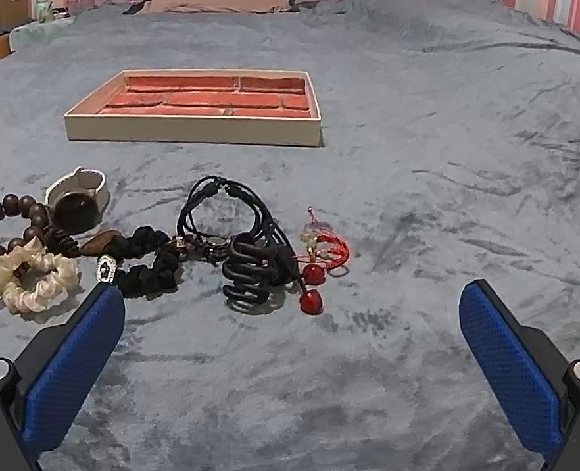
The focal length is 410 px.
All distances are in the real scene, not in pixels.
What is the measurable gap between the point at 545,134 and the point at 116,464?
606 millimetres

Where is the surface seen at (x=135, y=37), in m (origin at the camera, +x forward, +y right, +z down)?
(1.036, -0.461, -0.571)

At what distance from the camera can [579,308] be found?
0.874ft

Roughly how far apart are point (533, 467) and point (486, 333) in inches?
6.29

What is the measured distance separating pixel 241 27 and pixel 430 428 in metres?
1.27

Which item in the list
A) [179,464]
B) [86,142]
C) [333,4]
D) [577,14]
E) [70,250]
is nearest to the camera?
[179,464]

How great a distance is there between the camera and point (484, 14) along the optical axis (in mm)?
1196

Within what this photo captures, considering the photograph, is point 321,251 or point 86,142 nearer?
point 321,251

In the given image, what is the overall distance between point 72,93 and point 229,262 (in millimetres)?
573

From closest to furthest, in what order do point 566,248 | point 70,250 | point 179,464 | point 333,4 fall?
point 179,464 → point 70,250 → point 566,248 → point 333,4

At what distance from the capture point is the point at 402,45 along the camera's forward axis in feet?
3.40

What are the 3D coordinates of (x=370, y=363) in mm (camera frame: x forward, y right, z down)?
(242, 49, 81)

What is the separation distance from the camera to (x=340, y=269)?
1.039 ft

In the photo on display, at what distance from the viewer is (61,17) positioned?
175.5 cm

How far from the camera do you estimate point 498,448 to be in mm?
189

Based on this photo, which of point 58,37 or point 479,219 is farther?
point 58,37

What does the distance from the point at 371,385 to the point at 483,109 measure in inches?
20.51

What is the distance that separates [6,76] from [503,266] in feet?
3.31

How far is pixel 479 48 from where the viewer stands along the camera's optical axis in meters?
0.76

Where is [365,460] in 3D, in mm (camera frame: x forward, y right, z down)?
(189, 39, 120)

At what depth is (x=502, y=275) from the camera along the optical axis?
0.31 meters

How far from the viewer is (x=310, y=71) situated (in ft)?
2.59

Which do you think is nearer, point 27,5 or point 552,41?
point 552,41
